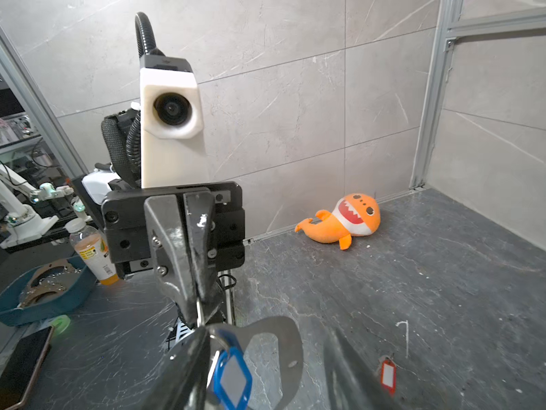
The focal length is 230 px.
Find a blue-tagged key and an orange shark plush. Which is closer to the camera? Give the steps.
Blue-tagged key: pixel (232, 376), depth ~ 10.9 cm
Orange shark plush: pixel (353, 219), depth ~ 60.8 cm
Comparison: 10.9 < 60.8
Closer: blue-tagged key
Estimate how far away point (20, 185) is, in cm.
92.6
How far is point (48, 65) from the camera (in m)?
0.495
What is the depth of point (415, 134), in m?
0.770
